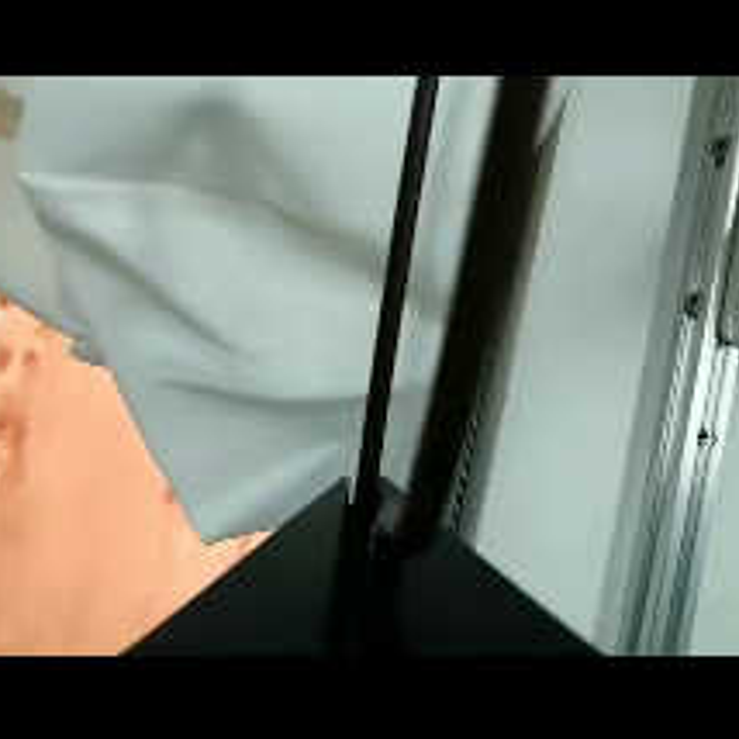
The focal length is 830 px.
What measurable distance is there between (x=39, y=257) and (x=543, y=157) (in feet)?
0.645

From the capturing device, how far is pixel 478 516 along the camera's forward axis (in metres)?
0.320

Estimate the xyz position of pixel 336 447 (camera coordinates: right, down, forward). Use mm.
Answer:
(-12, 28, 298)

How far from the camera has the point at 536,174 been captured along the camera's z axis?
13.24 inches

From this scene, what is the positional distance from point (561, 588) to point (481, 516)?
0.046 meters

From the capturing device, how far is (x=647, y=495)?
1.123 ft

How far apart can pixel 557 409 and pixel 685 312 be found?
0.234 feet

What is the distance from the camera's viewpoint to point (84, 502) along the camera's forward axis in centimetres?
27.0

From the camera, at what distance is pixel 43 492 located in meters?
0.265

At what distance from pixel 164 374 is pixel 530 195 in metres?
0.162

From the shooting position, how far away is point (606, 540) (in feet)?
1.109

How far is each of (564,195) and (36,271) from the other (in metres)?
0.204

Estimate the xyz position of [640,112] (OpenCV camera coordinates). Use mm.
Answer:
(114, -108, 354)

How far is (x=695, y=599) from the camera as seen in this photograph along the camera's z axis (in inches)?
13.39

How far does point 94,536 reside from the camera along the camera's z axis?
0.887 feet

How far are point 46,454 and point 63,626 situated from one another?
5.7 centimetres

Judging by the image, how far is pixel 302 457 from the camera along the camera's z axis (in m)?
0.295

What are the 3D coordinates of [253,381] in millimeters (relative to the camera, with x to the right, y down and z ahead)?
(-40, 4, 285)
